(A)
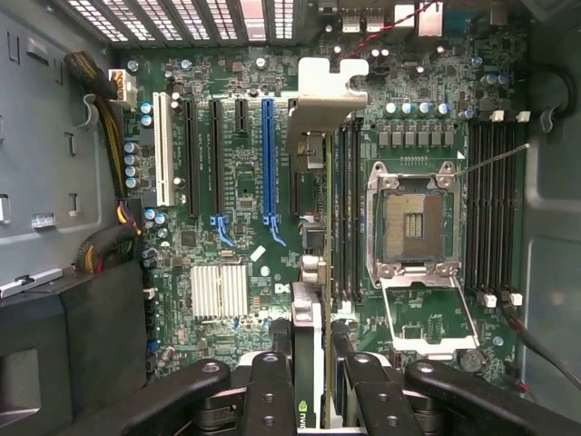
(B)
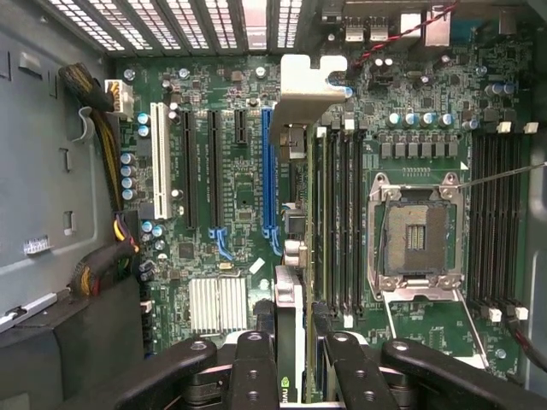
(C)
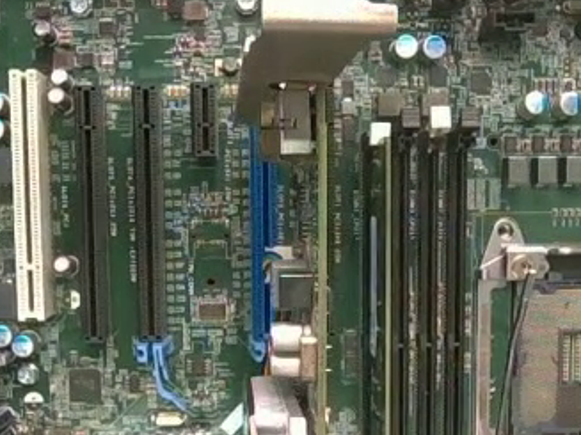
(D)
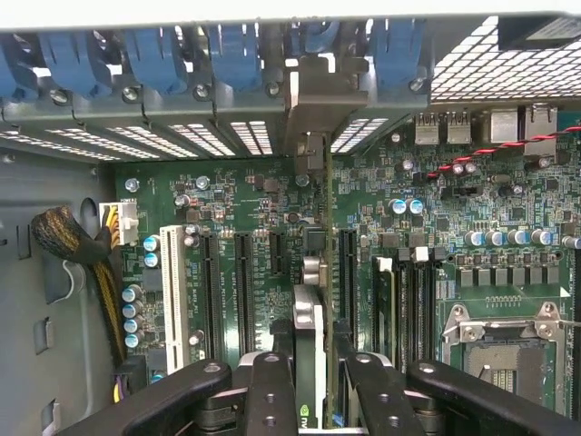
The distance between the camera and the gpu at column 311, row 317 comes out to 0.14 m.
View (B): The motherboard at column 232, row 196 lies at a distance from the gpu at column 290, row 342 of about 0.15 m.
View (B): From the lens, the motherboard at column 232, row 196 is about 0.26 m away.
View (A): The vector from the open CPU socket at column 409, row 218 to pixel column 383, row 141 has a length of 0.07 m.
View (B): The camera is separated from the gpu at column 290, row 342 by 0.14 m.
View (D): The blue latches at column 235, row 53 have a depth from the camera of 0.09 m.
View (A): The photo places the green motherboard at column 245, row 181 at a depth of 0.29 m.
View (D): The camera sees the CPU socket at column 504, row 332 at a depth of 0.22 m.
